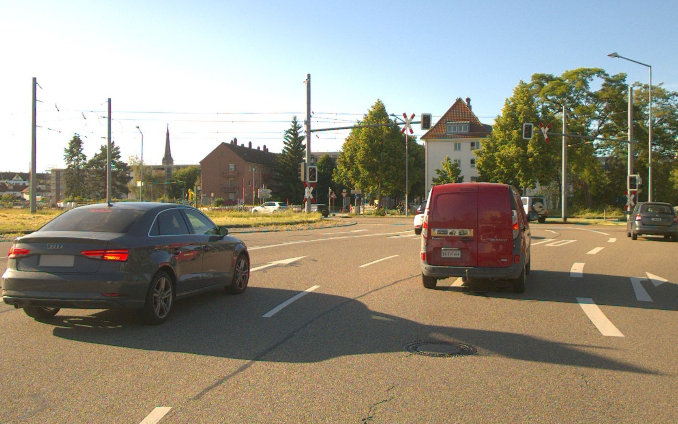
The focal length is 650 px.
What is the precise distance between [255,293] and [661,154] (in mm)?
68410

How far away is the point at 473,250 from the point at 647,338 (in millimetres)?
3276

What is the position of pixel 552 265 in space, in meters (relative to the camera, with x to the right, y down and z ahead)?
(4.91, 1.18, 14.91)

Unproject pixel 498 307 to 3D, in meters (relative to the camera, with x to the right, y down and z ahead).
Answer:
(2.32, 1.31, 9.42)

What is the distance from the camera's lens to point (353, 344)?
7067 mm

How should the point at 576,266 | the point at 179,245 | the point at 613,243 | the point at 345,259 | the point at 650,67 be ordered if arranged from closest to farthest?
the point at 179,245 → the point at 576,266 → the point at 345,259 → the point at 613,243 → the point at 650,67

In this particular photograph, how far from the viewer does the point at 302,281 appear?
11928 mm

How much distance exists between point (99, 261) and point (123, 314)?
0.66 meters

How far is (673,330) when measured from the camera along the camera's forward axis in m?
7.86

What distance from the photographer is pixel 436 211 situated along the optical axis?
34.3 feet

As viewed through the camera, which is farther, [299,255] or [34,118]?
[34,118]

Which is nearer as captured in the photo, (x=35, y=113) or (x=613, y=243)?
(x=613, y=243)

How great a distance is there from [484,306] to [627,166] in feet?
226

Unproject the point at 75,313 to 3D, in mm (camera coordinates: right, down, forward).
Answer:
(-2662, 971, 6717)

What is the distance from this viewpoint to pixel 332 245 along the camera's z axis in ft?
64.3

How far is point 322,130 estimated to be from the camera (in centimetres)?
4099

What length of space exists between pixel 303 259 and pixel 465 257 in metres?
6.15

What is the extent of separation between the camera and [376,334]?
7.47 meters

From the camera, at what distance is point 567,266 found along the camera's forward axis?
14.8 metres

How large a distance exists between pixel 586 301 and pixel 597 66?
57.3 metres

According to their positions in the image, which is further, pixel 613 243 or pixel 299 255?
pixel 613 243

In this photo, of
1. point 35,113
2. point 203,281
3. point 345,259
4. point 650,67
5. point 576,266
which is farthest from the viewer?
point 35,113

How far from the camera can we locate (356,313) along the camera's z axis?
879 centimetres
